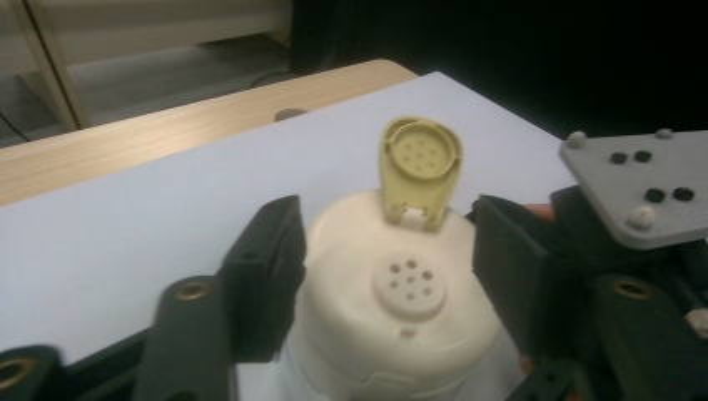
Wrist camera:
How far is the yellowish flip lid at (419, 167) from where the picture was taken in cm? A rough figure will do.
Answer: 16
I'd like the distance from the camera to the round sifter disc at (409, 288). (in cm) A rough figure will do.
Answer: 12
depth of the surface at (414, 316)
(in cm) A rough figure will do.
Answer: 11
